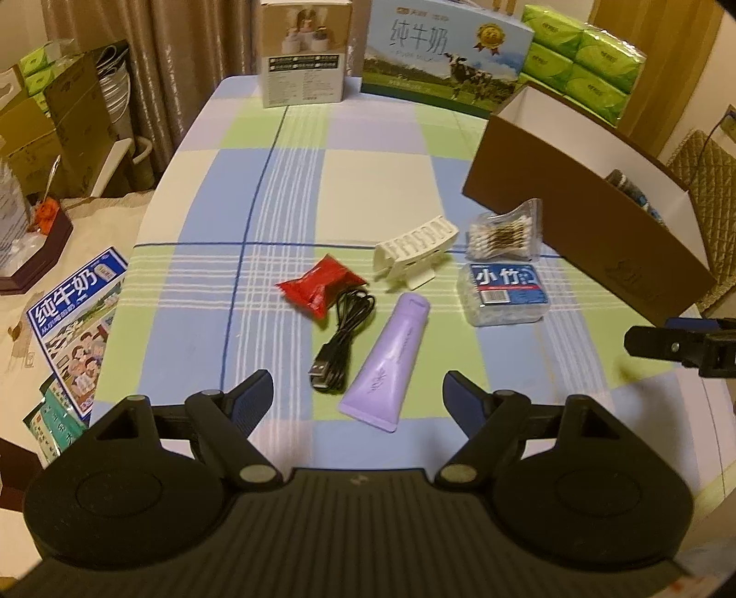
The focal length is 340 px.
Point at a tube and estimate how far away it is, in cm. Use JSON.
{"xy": [374, 397], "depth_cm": 24.9}
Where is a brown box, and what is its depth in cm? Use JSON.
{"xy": [540, 148], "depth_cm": 30.4}
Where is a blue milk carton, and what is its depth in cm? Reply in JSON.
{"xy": [458, 57], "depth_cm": 46.3}
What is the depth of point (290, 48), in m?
0.410
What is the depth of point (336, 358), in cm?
25.4
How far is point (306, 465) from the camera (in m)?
0.225
